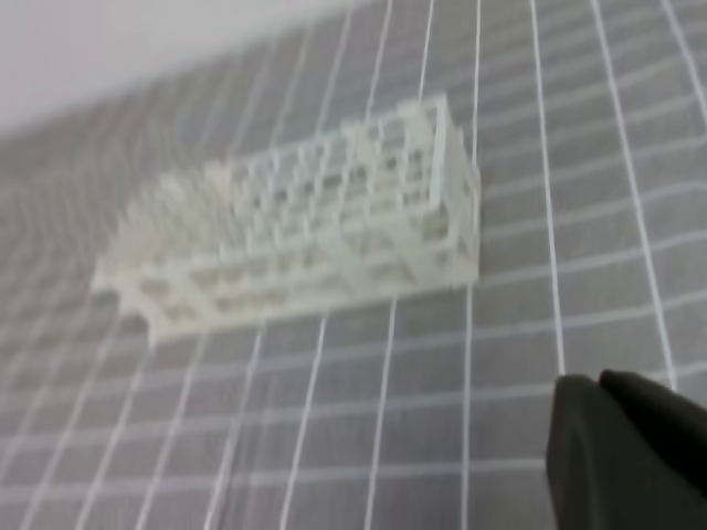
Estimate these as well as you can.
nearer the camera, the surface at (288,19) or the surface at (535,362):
The surface at (535,362)
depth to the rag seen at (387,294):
Not visible
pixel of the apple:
No apple in view
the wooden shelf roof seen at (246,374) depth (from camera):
Wooden shelf roof not visible
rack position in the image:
(322,232)
